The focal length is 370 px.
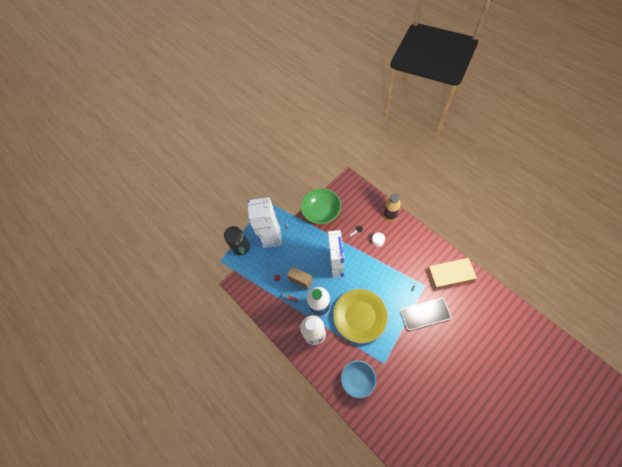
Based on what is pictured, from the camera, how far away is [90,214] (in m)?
2.496

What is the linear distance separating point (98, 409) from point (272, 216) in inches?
65.77

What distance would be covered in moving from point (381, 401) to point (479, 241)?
4.833 ft

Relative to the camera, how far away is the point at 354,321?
1141 millimetres

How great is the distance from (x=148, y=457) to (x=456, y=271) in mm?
1787

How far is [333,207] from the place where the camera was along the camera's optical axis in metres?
1.313

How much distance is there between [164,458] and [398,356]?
4.832 feet

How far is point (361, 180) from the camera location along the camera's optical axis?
4.463 feet

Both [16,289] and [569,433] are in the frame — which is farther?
[16,289]

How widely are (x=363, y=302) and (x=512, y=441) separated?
1.766 ft

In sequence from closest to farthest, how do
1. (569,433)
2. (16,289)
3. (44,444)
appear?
(569,433), (44,444), (16,289)

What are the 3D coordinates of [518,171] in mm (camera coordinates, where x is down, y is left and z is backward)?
(-402, -1349, -2377)

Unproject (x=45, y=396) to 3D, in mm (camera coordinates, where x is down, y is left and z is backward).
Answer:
(901, 1468, -2019)

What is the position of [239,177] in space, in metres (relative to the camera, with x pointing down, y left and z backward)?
(-0.390, 0.498, -2.529)

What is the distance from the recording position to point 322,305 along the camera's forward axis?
3.474ft

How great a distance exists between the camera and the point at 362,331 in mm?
1126

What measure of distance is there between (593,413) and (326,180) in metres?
1.819

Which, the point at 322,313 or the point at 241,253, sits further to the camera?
the point at 241,253

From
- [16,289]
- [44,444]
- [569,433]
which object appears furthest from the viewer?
[16,289]

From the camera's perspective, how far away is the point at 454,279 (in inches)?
44.77

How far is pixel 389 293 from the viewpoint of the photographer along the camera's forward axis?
46.23 inches

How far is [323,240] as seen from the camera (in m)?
1.269

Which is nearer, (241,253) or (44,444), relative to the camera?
(241,253)
